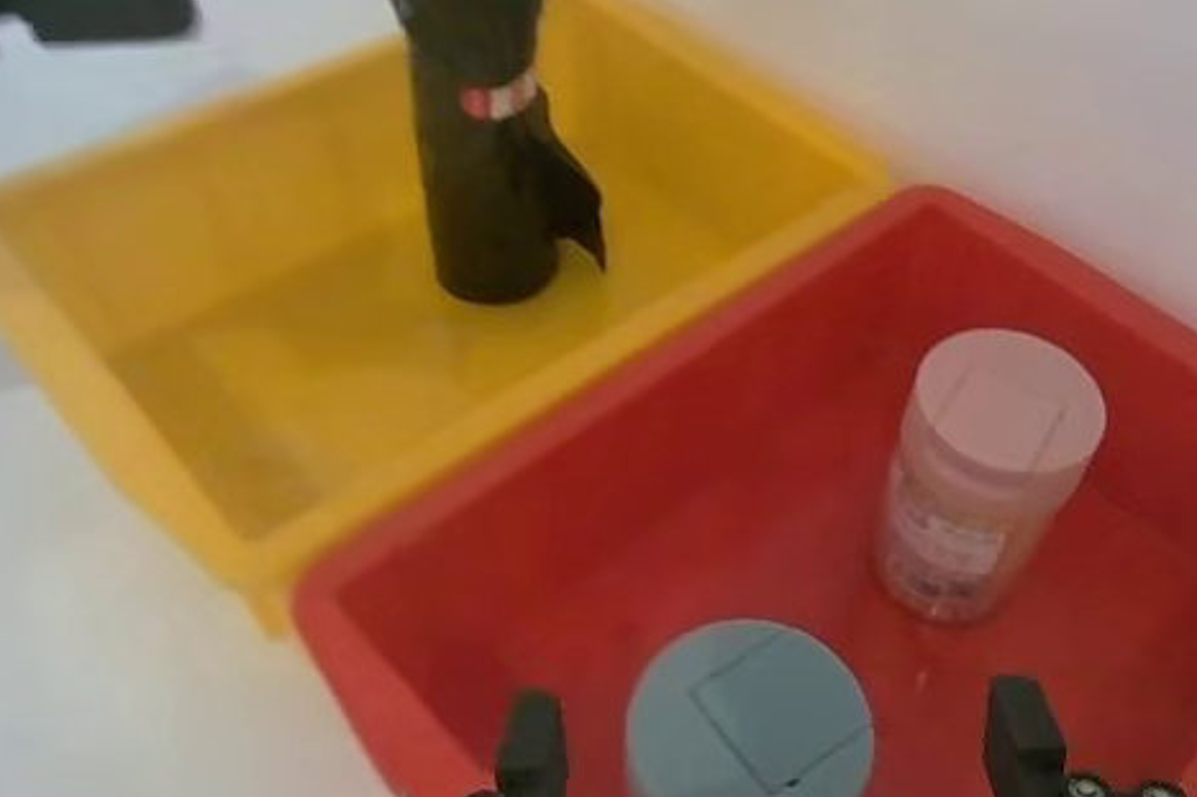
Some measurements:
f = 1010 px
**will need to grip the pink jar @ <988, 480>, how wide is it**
1.8 inches

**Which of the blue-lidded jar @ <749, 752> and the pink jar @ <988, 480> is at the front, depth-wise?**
the blue-lidded jar

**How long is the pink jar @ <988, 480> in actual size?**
3.4 inches

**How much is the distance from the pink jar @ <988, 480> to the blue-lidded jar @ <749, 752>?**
3.8 inches

